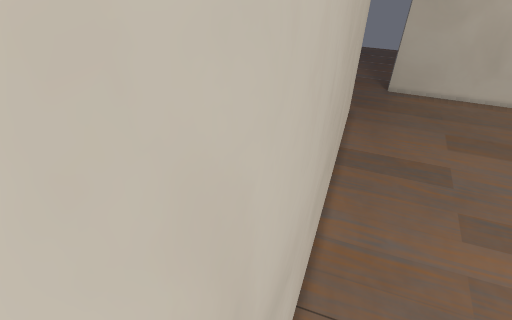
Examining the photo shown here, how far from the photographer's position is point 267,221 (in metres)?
0.28

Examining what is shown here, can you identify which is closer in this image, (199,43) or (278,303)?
(199,43)

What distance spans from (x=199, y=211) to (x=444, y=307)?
1.07 m

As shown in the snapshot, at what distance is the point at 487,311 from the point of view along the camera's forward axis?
0.91 meters

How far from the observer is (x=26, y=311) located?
67 millimetres

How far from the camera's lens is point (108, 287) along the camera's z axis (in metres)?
0.09

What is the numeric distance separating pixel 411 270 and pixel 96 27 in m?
1.17

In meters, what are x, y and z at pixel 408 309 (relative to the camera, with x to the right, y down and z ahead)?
(0.459, 0.450, 0.923)

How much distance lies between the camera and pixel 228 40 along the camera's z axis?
132mm

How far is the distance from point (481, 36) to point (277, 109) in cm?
190.9

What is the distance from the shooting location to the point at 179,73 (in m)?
0.10

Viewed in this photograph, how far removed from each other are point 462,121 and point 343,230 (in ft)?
3.52

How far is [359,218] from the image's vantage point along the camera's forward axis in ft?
3.90

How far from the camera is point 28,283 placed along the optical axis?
0.07 m

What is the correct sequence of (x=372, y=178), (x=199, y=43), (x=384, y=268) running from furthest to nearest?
(x=372, y=178), (x=384, y=268), (x=199, y=43)

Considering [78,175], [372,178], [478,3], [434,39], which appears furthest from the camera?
[434,39]

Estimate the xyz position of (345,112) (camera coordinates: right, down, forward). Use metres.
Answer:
(0.404, -0.214, 1.384)

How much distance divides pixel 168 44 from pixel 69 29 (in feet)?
0.11

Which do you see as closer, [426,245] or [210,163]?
[210,163]

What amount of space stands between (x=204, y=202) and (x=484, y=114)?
2074mm

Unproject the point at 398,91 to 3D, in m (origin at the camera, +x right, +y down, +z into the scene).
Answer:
(0.901, -0.433, 1.939)

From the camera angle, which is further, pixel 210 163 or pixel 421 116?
pixel 421 116

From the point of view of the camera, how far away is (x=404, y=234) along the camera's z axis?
3.701 ft
